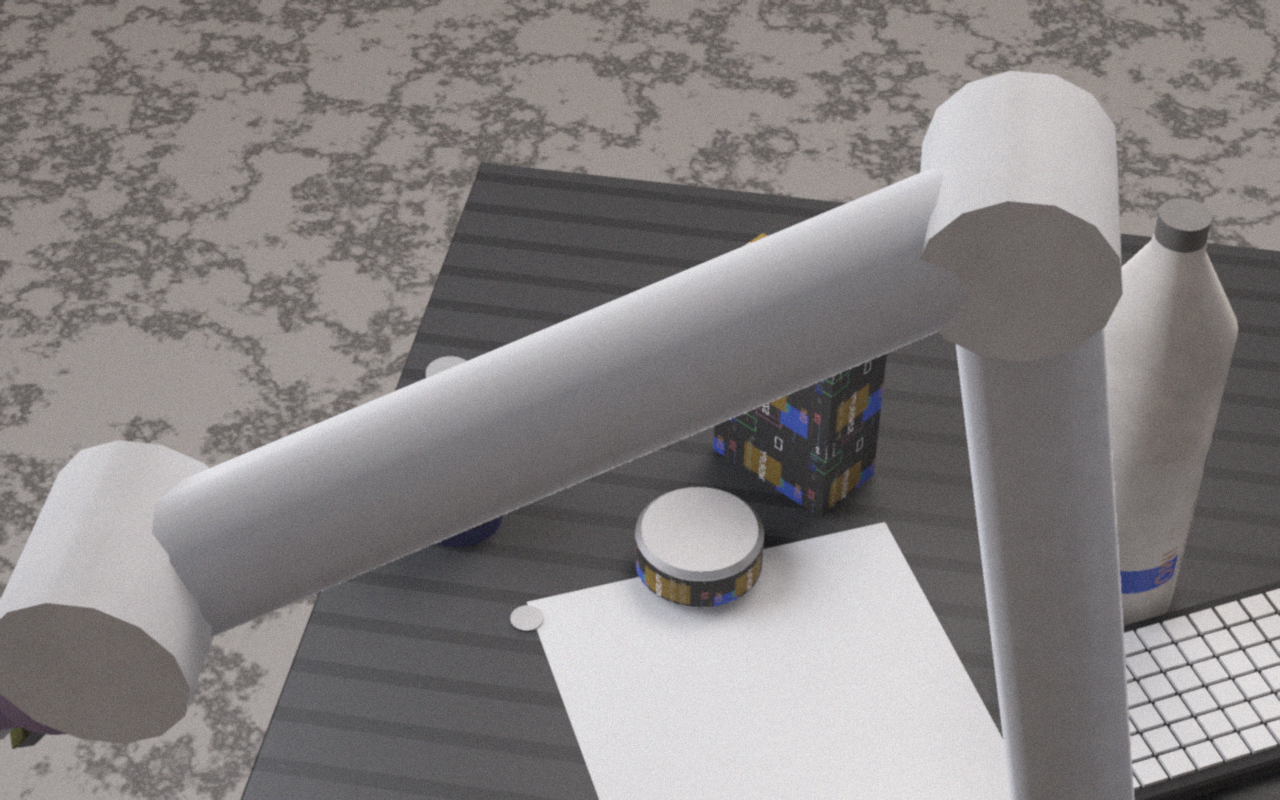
Between the can near column 699, row 547 and the spot at pixel column 182, row 278, the nearer to the camera turns out to be the can near column 699, row 547.
Comparing the coin near column 527, row 618 and the spot at pixel column 1017, row 102, the smaller distance from the camera belongs to the spot at pixel column 1017, row 102.
Between the spot at pixel column 767, row 461 and the bottle near column 1164, row 398, the one that lies farther from the camera is the spot at pixel column 767, row 461.
As the crow flies, the bottle near column 1164, row 398 to the can near column 699, row 547 is 0.3 m.
